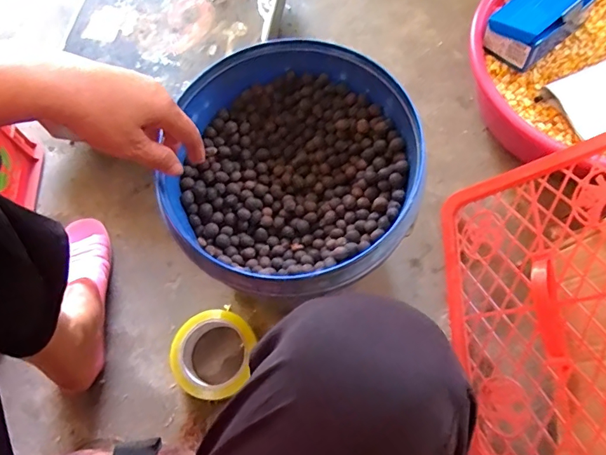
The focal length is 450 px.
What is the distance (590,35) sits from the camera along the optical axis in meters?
0.64

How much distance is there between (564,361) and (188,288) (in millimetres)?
483

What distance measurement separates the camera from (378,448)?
187 mm

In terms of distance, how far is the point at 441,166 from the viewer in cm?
70.7

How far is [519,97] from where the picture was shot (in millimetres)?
617

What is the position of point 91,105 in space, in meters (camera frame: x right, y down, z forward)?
(-0.137, -0.078, 0.288)

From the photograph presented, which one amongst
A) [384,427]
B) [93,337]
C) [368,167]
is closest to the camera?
[384,427]

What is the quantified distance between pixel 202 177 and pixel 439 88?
1.539 ft

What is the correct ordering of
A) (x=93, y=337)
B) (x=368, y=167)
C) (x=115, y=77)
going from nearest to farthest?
1. (x=115, y=77)
2. (x=368, y=167)
3. (x=93, y=337)

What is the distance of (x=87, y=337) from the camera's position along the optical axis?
565mm

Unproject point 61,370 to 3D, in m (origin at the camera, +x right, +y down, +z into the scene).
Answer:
(-0.278, 0.164, 0.515)

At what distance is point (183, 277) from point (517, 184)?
1.572 ft

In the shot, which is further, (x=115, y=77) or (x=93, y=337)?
(x=93, y=337)

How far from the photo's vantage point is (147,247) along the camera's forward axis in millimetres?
680

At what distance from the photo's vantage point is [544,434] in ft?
1.59

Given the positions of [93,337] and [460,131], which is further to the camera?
[460,131]

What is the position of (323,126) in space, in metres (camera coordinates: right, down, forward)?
(0.023, -0.116, 0.511)

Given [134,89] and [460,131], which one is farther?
[460,131]

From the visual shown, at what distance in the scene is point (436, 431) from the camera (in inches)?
7.61

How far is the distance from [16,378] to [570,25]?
0.91 meters

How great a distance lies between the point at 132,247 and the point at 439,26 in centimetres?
64.9

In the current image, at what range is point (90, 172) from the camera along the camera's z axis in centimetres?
71.6

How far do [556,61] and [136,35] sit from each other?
2.040 feet
